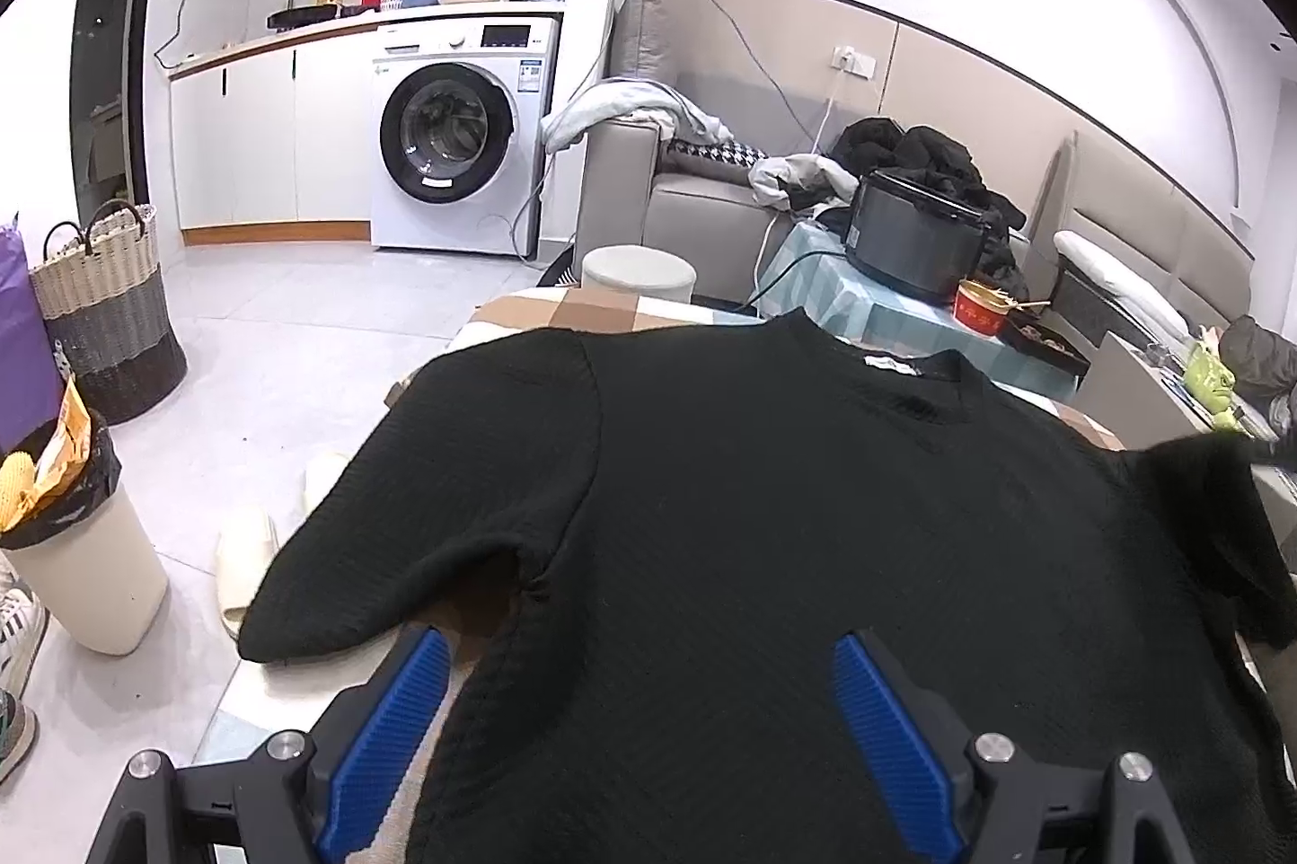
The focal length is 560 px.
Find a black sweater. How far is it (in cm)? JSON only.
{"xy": [792, 501], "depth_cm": 25.8}
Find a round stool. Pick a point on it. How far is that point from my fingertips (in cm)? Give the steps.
Where the fingertips would meet: pixel (636, 630), depth ≈ 13.1 cm
Round stool: pixel (639, 277), depth ≈ 133.5 cm
Forward = object depth - fingertip depth = 133.5 - 13.1 = 120.4 cm
Right of the fingertips ≈ 0.7 cm
Down from the fingertips ≈ -55.6 cm
Straight-line distance = √(forward² + right² + down²) = √(120.4² + 0.7² + (-55.6)²) = 132.6 cm
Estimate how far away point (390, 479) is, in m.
0.251
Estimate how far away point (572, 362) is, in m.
0.324
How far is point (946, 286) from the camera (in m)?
0.957
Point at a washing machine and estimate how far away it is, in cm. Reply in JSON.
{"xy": [460, 151], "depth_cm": 164.5}
